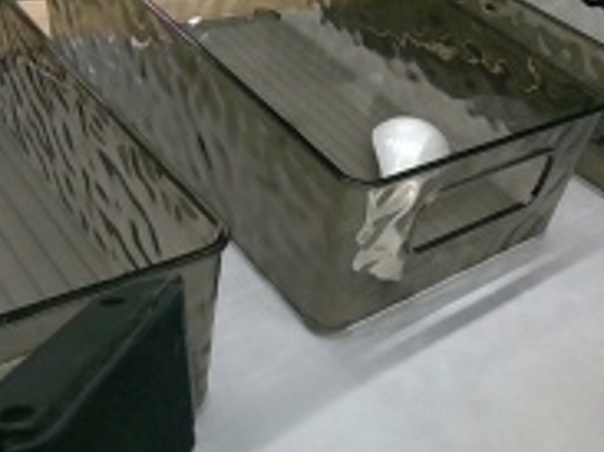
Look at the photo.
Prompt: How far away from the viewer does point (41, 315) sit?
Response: 0.18m.

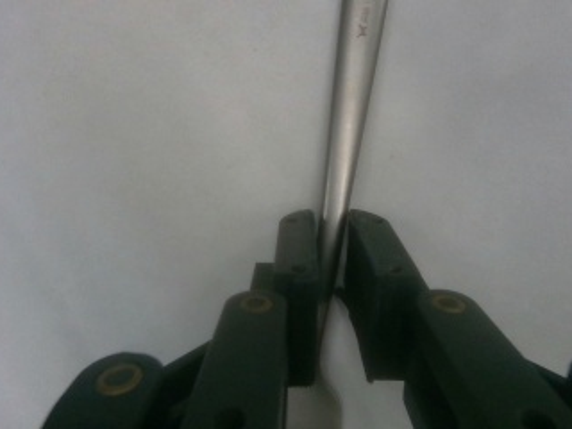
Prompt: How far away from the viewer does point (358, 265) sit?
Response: 0.08m.

